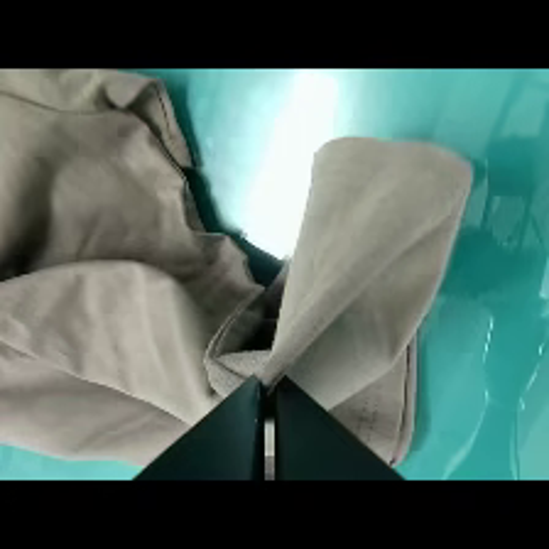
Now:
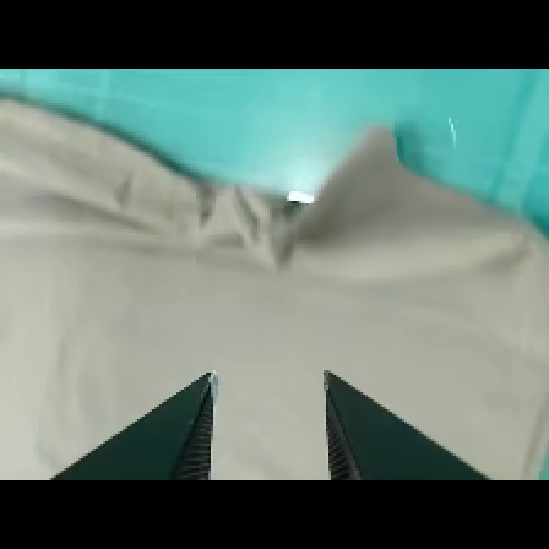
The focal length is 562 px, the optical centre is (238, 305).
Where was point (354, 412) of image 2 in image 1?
on the gripper
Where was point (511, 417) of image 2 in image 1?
out of view
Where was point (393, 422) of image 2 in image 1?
on the gripper
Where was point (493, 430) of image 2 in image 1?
out of view
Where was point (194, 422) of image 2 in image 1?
on the gripper
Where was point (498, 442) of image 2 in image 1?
out of view
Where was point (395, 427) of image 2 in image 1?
on the gripper
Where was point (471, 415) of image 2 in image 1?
out of view
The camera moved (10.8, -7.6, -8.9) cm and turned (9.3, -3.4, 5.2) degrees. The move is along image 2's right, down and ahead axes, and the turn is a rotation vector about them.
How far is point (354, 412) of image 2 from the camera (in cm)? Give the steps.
Same point in image 1: it moves with the camera, so can't triangulate
Depth by eye ≈ 13.4 cm
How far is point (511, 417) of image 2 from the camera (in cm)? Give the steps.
Same point in image 1: out of view, so can't triangulate
Depth by eye ≈ 31.5 cm
